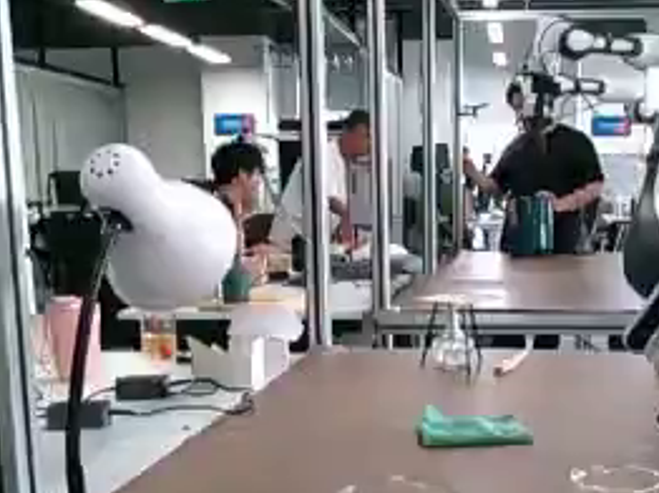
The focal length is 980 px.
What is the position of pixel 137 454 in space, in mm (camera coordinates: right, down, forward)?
(-249, 272, 1290)

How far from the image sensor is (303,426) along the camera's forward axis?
1.373 m

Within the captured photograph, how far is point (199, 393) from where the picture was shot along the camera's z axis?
1.641 meters

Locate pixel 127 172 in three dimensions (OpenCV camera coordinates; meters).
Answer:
(-0.144, -0.051, 0.741)

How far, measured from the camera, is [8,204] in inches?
33.11

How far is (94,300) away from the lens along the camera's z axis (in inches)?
29.91

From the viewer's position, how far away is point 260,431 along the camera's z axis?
1348 millimetres

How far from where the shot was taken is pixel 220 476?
1130 mm

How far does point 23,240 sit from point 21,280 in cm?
3.6

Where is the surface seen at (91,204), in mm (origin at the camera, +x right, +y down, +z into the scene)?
(-175, -28, 765)

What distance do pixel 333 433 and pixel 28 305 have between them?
1.818 feet

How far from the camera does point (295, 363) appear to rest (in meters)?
1.876

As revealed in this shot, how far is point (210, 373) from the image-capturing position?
68.28 inches

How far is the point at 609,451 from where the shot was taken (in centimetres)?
116.6
